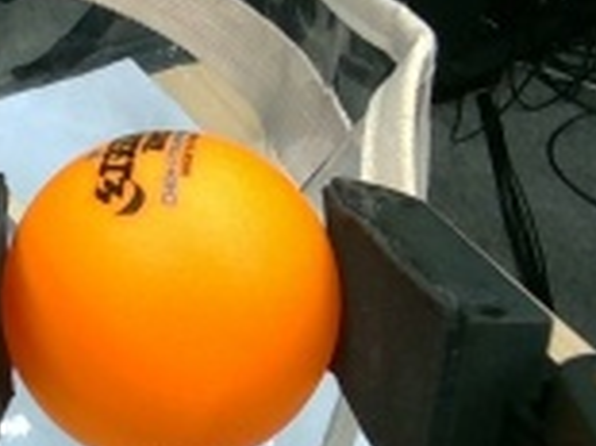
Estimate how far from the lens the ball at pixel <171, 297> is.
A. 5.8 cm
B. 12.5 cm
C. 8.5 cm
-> C. 8.5 cm
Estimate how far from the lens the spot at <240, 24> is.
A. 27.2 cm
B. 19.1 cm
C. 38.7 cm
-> A. 27.2 cm
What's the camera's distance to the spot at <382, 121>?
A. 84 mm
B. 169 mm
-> B. 169 mm
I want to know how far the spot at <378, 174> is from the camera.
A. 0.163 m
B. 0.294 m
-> A. 0.163 m
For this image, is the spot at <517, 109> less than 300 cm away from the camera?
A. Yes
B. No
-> A. Yes
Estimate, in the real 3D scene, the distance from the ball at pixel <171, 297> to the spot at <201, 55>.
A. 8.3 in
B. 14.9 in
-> A. 8.3 in
